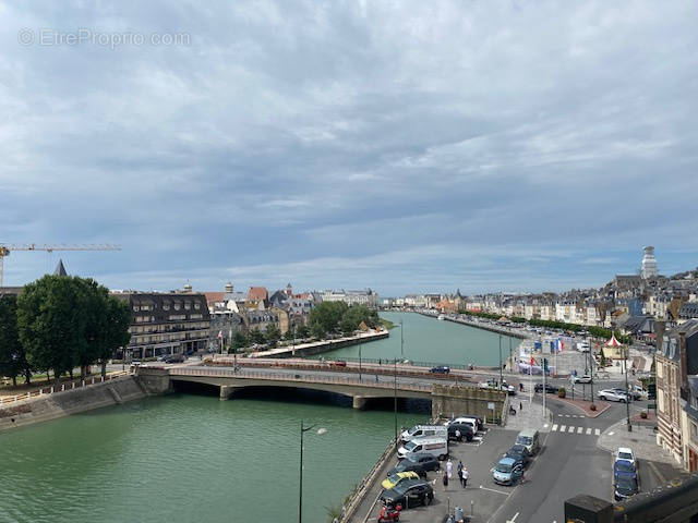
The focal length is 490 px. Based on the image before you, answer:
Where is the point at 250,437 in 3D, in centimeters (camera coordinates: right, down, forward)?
(-985, 1758, 4912)

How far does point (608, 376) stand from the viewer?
71625mm

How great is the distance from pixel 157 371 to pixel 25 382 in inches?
639

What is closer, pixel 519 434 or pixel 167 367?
pixel 519 434

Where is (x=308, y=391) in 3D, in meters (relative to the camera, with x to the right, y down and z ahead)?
(-6.04, 19.25, 72.69)

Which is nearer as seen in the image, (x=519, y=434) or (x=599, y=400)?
(x=519, y=434)

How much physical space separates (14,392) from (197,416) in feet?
72.2

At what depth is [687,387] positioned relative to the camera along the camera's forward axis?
107 ft

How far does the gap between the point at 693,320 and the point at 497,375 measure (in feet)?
120

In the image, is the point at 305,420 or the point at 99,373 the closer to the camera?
the point at 305,420

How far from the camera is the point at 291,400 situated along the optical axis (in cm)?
6775

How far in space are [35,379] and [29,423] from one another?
1890 centimetres

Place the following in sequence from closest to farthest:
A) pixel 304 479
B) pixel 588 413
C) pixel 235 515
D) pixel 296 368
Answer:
1. pixel 235 515
2. pixel 304 479
3. pixel 588 413
4. pixel 296 368

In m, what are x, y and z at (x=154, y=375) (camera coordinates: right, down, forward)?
(-28.50, 16.69, 72.06)

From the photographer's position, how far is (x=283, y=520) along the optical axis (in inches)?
1192

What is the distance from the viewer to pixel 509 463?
30516 millimetres

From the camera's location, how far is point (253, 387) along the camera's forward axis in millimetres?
74250

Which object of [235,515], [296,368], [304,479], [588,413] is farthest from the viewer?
[296,368]

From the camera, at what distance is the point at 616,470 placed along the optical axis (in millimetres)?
30172

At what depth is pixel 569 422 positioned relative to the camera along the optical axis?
44875mm

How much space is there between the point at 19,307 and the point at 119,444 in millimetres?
26243

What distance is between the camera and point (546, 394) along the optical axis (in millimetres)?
57219

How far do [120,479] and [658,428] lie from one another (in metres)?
43.0
